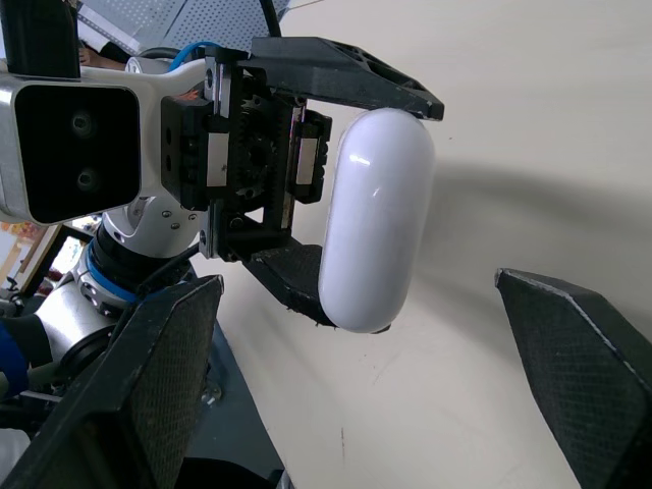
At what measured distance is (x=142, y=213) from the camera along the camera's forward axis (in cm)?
22.9

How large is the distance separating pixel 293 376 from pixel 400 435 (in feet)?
0.301

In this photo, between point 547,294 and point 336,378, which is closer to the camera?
point 547,294

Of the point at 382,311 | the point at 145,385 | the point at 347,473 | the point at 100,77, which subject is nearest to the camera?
the point at 145,385

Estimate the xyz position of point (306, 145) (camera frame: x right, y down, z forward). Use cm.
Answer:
(-0.8, -3.8, 15.1)

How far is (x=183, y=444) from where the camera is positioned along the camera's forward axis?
0.076m

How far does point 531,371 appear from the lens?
3.41 inches

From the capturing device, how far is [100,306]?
284 mm

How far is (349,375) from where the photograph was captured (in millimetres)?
225

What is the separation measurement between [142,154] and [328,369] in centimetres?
15.9

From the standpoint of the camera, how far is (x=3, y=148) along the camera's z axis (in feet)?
0.377

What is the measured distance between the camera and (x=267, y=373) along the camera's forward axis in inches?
11.12

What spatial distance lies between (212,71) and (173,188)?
4.5 cm

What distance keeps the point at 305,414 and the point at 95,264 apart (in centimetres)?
17.5

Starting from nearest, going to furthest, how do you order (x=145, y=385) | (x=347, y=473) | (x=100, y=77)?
(x=145, y=385) < (x=100, y=77) < (x=347, y=473)

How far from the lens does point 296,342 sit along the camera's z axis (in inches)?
10.69

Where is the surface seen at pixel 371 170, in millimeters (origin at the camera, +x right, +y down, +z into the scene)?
(8, -15, 77)

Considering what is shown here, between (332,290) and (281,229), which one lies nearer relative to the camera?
(332,290)

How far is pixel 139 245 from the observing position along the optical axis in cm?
25.1

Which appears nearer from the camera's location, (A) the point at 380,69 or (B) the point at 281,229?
(A) the point at 380,69

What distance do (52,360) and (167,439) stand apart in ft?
0.935

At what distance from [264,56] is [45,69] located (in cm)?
6.5

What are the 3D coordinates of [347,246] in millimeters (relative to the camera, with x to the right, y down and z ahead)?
(4, 0, 82)
